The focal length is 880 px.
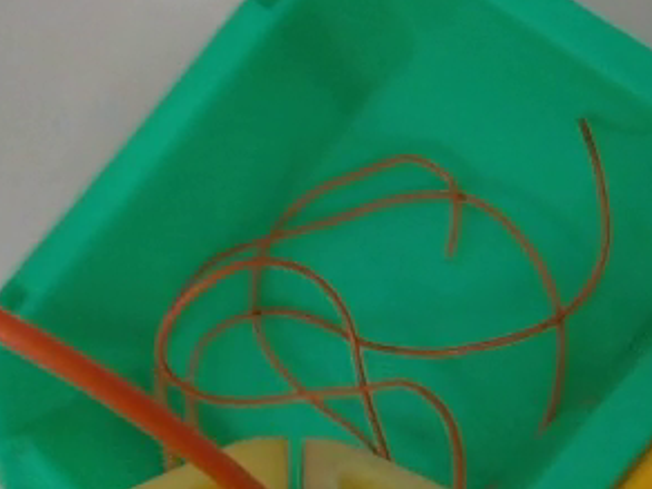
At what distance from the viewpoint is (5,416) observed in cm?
21.5

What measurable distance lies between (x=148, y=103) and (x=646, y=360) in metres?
0.18

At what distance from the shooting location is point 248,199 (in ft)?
0.78

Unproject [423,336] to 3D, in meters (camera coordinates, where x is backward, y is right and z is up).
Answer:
(-0.244, 0.026, -0.025)

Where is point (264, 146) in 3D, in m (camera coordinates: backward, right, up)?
(-0.223, -0.016, 0.025)

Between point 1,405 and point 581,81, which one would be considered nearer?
point 581,81

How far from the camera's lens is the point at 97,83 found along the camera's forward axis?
0.939 feet

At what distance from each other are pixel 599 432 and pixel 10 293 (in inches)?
4.94

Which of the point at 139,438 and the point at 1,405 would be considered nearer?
the point at 1,405

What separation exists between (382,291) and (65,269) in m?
0.09

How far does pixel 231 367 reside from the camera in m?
0.26

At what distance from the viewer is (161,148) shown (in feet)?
0.62

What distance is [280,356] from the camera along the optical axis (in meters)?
0.25

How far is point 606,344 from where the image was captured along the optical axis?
0.23m

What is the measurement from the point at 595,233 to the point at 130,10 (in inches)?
6.49

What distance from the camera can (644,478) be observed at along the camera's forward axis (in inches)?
6.16

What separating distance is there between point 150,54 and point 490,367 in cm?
14.6

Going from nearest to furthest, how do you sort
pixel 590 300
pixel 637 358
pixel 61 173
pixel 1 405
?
pixel 637 358 → pixel 1 405 → pixel 590 300 → pixel 61 173

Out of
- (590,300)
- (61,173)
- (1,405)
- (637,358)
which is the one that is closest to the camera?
(637,358)

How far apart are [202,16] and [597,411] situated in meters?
0.18

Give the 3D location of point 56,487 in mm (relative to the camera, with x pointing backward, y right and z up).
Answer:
(-220, -67, -60)

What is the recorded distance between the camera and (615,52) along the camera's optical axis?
0.557ft

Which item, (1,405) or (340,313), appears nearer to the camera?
(1,405)
